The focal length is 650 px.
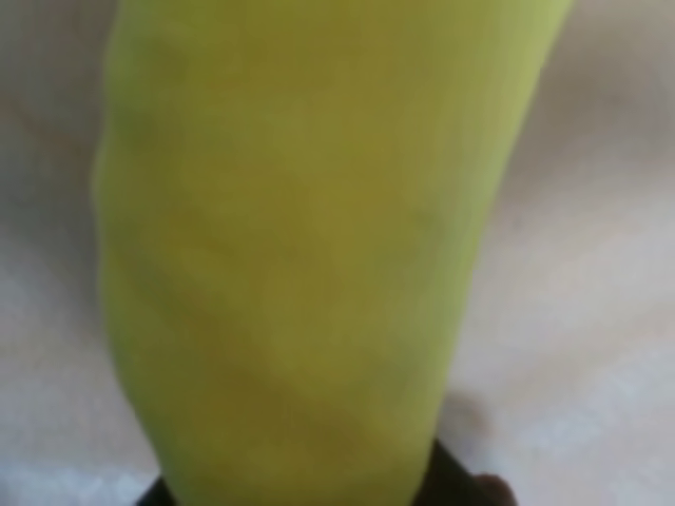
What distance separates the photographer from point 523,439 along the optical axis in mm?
142

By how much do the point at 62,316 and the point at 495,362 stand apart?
8.5 cm

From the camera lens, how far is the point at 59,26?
0.330 feet

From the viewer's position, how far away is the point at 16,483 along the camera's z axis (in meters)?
0.13

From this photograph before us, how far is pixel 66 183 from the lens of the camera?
0.11 metres

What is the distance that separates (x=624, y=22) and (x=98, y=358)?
11.1 centimetres

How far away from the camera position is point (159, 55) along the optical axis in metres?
0.09

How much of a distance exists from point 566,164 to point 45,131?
0.09 meters

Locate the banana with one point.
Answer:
[317,242]

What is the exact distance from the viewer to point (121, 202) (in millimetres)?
101

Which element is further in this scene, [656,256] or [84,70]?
[656,256]

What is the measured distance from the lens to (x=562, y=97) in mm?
113

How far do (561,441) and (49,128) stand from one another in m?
0.12

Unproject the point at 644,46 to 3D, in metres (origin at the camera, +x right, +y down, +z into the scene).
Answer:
(0.051, -0.037, 0.111)

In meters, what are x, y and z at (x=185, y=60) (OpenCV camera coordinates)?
(-0.023, -0.029, 0.093)

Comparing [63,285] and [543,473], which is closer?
[63,285]

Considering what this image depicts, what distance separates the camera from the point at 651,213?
12.4 centimetres

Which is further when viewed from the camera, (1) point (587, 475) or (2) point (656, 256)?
(1) point (587, 475)
